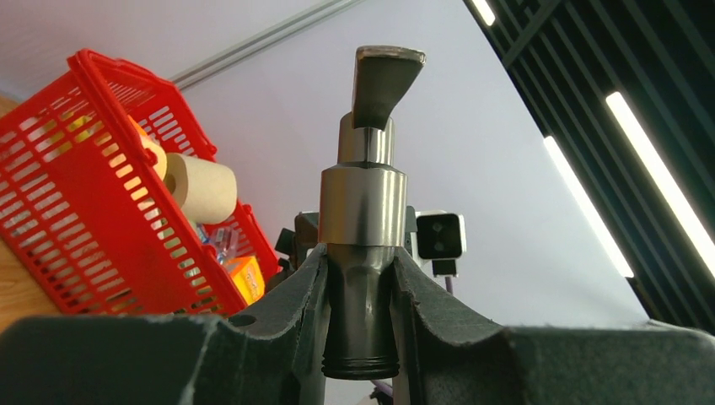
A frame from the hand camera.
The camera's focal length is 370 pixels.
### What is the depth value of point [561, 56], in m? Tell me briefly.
That's 2.47 metres.

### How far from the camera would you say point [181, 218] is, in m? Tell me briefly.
Approximately 0.48 metres.

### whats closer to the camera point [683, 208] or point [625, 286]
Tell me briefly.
The nearer one is point [625, 286].

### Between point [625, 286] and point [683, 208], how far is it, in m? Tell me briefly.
Best guess: 1.63 metres.

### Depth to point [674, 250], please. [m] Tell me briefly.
Somewhere near 2.25 metres.

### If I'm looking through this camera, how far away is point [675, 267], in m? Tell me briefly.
Close to 2.38 metres.

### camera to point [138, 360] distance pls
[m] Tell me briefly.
0.03 metres, roughly.

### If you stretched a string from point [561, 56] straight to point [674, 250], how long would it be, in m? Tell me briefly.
approx 1.44 metres

